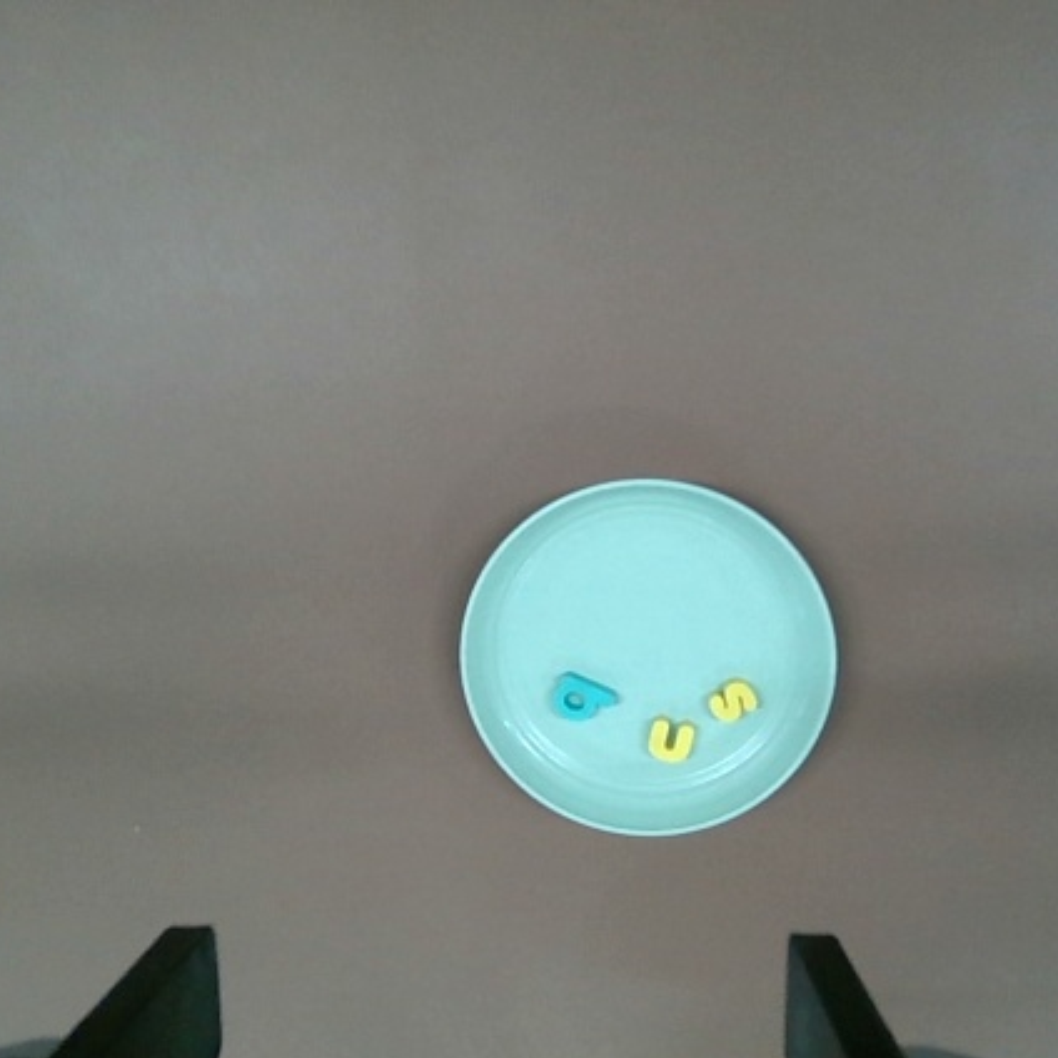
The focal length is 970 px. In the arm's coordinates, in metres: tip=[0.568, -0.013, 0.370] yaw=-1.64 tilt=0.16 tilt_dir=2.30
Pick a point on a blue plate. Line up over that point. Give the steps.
Blue plate: pixel (645, 600)
Spot straight below the gripper: (624, 557)
Error right in the image ~ 0.012 m
Error up in the image ~ -0.024 m
Image right, in the arm's axes = (cos(yaw), sin(yaw)) = (cos(-1.64), sin(-1.64)) = (-0.069, -0.998)
Image up, in the arm's axes = (-sin(yaw), cos(yaw)) = (0.998, -0.069)
Move = error right * image right + error up * image up = 0.012 * (-0.069, -0.998) + (-0.024) * (0.998, -0.069) = (-0.025, -0.010) m
Target = tip + move = (0.568, -0.013) + (-0.025, -0.010) = (0.543, -0.023) m
Length of the move = sqrt((-0.025)**2 + (-0.010)**2) = 0.027 m
Lined up already (within 0.02 m)? 0.027 >= 0.02, so no
